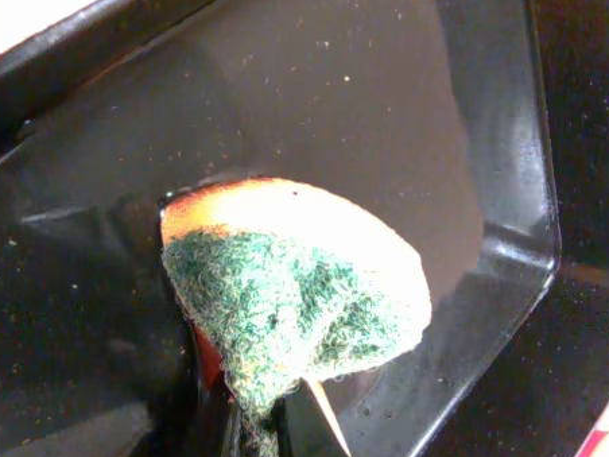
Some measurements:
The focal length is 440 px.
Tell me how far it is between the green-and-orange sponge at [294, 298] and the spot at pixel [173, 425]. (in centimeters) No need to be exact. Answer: 5 centimeters
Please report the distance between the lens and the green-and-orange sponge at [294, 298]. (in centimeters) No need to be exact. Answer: 9 centimeters
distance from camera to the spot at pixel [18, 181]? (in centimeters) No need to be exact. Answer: 7 centimeters
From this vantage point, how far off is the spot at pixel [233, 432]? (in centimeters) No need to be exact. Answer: 7 centimeters
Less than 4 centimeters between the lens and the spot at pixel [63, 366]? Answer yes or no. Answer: no
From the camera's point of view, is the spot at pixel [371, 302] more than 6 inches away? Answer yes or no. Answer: no
